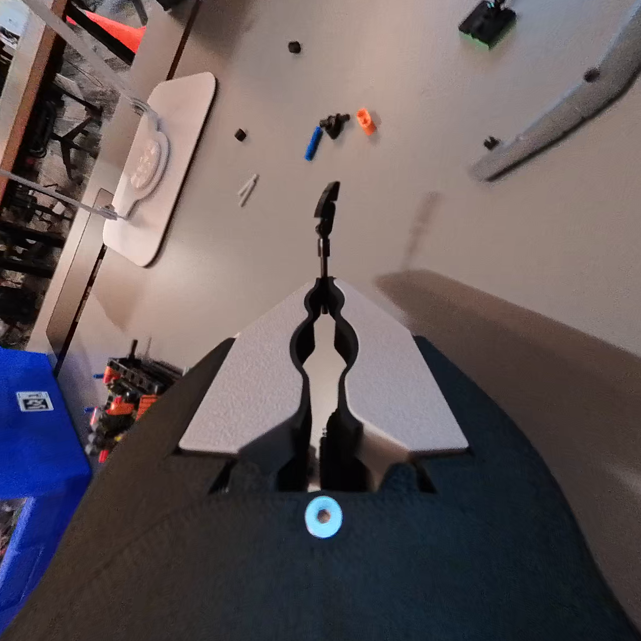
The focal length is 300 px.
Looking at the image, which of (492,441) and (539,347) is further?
(539,347)

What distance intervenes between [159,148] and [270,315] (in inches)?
13.80

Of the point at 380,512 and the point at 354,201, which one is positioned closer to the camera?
the point at 380,512

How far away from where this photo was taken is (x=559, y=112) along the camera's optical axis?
12.6 cm

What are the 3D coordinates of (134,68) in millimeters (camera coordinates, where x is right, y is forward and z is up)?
(-295, 463, 401)

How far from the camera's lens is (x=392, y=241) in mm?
171

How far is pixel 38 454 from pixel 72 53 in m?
5.303

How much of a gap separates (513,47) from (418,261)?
0.119 meters

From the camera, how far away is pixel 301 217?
0.704 feet

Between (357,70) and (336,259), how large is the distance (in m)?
0.138

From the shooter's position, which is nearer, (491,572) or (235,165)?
(491,572)

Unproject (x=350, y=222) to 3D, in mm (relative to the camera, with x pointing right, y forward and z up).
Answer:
(19, 190, 64)

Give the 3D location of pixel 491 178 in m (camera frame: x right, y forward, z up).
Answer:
(0.086, 0.145, 0.072)

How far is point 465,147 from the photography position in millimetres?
154

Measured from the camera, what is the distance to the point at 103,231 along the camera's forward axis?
1.361 ft

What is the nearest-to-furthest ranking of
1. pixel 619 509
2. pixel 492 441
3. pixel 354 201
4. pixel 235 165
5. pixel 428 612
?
pixel 428 612, pixel 492 441, pixel 619 509, pixel 354 201, pixel 235 165

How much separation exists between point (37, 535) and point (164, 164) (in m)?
0.397

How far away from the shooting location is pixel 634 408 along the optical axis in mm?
107

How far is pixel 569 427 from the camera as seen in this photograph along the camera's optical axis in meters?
0.117

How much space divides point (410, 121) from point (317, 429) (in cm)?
19.5

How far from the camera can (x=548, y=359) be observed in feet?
0.405

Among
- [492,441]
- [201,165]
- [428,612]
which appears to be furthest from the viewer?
[201,165]

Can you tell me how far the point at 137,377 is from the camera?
260 mm
